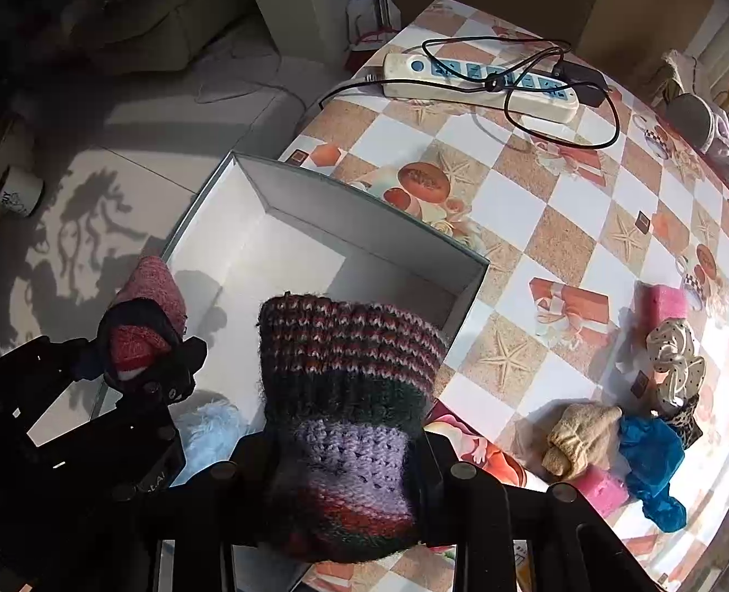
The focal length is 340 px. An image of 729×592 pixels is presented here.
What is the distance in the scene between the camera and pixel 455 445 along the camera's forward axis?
20.5 cm

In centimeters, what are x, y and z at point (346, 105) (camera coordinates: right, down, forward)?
(-1.8, -21.4, 33.8)

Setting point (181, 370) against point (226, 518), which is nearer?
point (226, 518)

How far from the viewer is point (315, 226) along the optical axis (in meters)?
0.308

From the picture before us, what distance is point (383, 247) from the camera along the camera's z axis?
27.2cm

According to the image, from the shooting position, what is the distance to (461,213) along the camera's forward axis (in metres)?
0.303

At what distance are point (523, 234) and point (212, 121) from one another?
117.2 centimetres

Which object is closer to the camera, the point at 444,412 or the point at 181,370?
the point at 181,370

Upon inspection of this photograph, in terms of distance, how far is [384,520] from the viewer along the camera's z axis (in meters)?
0.068

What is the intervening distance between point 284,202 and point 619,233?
1.119ft

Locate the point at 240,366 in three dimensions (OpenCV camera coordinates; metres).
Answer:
(-0.112, 0.063, 0.289)

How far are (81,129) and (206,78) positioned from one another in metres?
0.854

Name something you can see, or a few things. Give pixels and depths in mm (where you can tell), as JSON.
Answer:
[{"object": "white power strip", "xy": [452, 93], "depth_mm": 311}, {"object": "dotted scrunchie", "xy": [673, 356]}]

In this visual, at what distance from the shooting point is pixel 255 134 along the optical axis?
99.3 cm

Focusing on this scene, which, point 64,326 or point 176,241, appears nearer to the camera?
point 176,241

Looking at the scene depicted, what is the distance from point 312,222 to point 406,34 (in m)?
0.311

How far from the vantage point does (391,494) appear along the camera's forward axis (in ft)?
0.245

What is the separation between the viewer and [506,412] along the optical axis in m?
0.264
